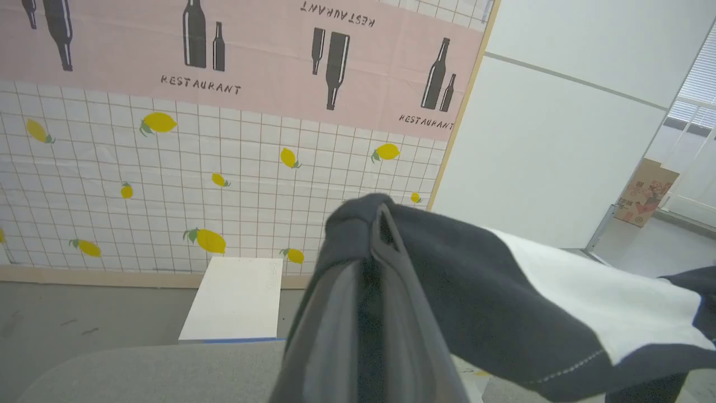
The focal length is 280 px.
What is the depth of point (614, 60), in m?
1.034
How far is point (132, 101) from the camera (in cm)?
63.4
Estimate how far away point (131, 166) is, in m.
0.701
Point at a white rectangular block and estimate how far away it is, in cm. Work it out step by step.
Position in the image: (235, 299)
Opposite edges: (194, 298), (279, 300)
Size in the image = sqrt((279 - 194)**2 + (300 - 298)**2) = 85 px
Real size ~ 22.4 cm
Depth = focal length * real size / size in the image = 280 * 22.4 / 85 = 73.8 cm
